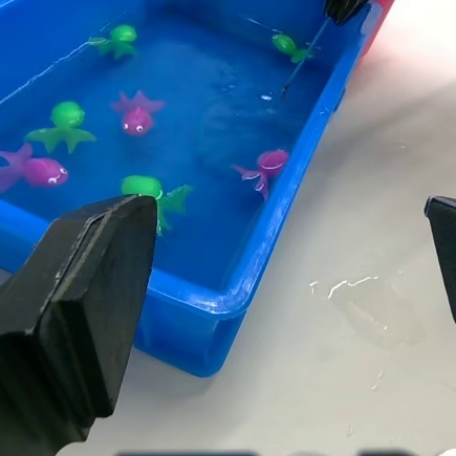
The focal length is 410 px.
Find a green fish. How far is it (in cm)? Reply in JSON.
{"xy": [122, 37], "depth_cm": 29.9}
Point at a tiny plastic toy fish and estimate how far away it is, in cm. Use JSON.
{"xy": [68, 114], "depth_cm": 23.7}
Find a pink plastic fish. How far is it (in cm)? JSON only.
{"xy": [43, 172], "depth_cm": 21.3}
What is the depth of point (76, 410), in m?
0.063
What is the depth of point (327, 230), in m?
0.261
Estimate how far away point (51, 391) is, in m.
0.059
